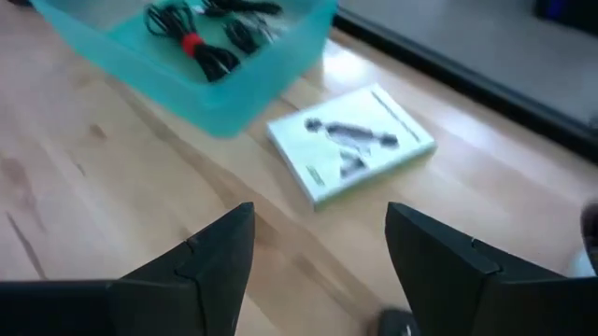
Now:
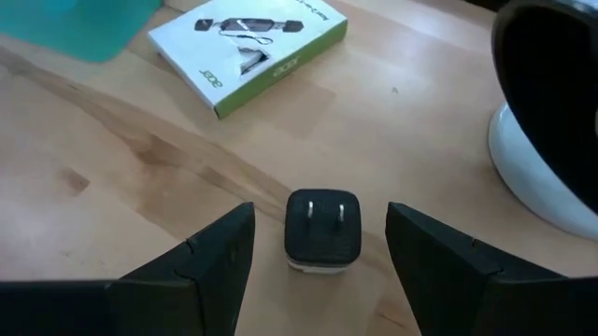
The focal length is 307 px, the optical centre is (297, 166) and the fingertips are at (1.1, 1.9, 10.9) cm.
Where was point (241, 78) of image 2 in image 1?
[341, 182]
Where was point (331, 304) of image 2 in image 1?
out of view
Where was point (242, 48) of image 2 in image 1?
[343, 152]
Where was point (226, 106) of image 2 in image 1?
[324, 203]
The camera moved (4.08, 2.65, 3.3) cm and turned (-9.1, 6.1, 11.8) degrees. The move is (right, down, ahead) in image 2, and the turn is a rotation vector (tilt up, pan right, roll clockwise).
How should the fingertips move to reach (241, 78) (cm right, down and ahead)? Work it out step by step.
Same point in image 1: (341, 182)
Lens distortion: small
Without the rotation = (341, 182) rotated by (9.1, -6.1, -11.8) degrees = (306, 128)
Disparity in x = 306 - 241 = 65 px
Pixels from centre = 306 - 297 = 9 px
Depth = (focal length × move right - pixels from centre × move ahead) / disparity = (307 × 4.08 - 9 × 3.3) / 65 = (1252.56 - 29.7) / 65 = 1222.86 / 65 = 18.8 cm
Right of the camera = (x - centre x) × depth / focal length = (241 - 297) × 18.8 / 307 = -3.4 cm
Down from the camera = (y - centre y) × depth / focal length = (78 - 166) × 18.8 / 307 = -5.4 cm
Offset = (right, down, depth) - fingertips = (-3.4, -5.4, 18.8) - (1.1, 1.9, 10.9) = (-4.5, -7.3, 7.9) cm
Between the fingers? no
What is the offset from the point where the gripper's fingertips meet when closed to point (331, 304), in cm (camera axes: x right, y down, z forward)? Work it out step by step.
Same point in image 1: out of view, so can't triangulate
Depth by eye ≈ 14.5 cm
Right of the camera = (x - centre x) × depth / focal length = (331 - 297) × 14.5 / 307 = 1.6 cm
Down from the camera = (y - centre y) × depth / focal length = (304 - 166) × 14.5 / 307 = 6.5 cm
Offset = (right, down, depth) - fingertips = (1.6, 6.5, 14.5) - (1.1, 1.9, 10.9) = (0.5, 4.6, 3.6) cm
Between the fingers? no
